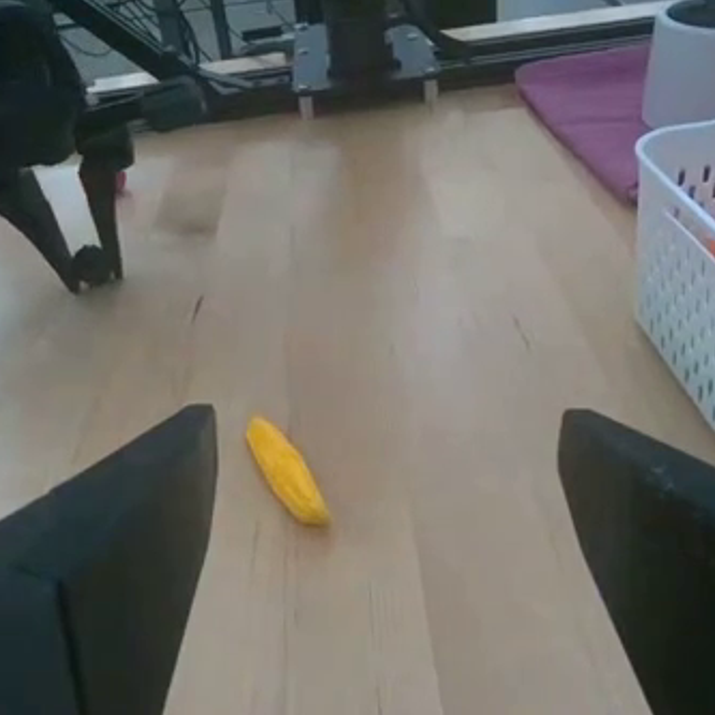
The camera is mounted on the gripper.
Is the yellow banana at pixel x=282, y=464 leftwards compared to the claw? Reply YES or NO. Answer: YES
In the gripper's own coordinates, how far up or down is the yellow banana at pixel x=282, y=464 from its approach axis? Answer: down: 0.090 m
